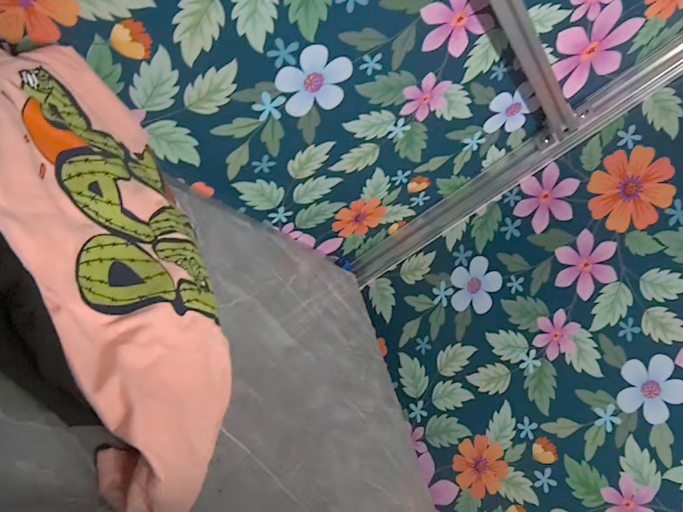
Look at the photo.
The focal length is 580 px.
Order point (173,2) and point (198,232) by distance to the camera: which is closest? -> Point (173,2)
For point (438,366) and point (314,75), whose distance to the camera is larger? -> Point (438,366)
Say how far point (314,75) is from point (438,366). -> 18.0 inches
